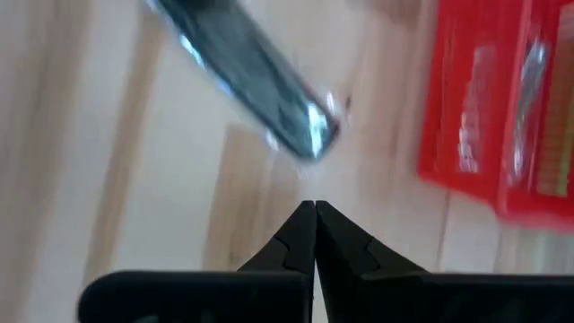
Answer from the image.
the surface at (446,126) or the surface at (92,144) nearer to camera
The surface at (92,144).
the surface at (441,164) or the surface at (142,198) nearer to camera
The surface at (142,198).
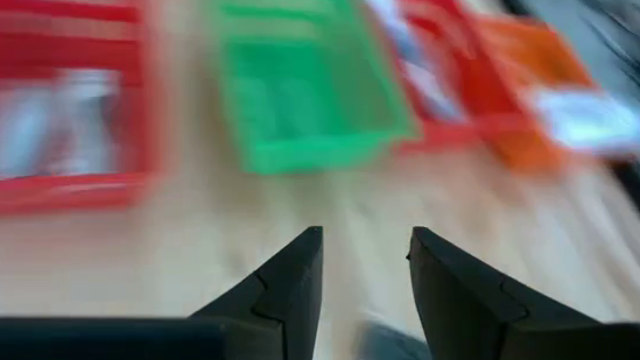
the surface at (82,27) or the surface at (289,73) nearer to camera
The surface at (82,27).
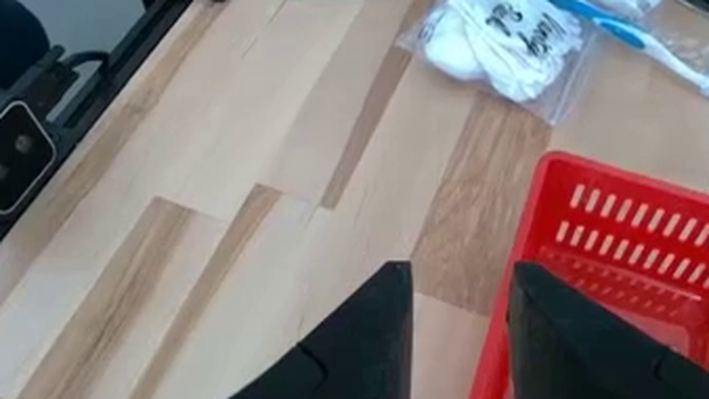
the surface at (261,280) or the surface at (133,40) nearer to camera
The surface at (261,280).
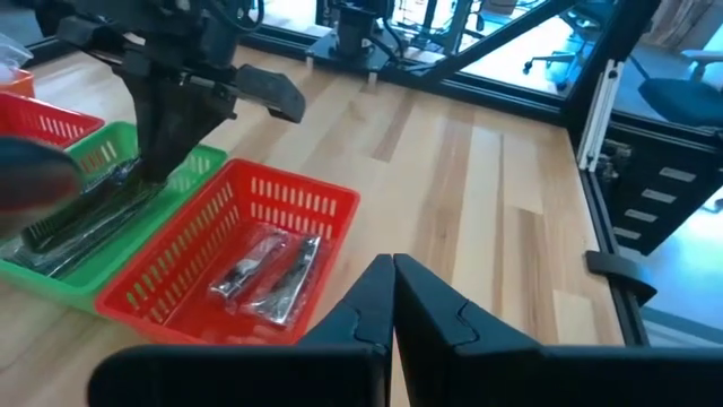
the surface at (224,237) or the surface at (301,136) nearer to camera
The surface at (224,237).
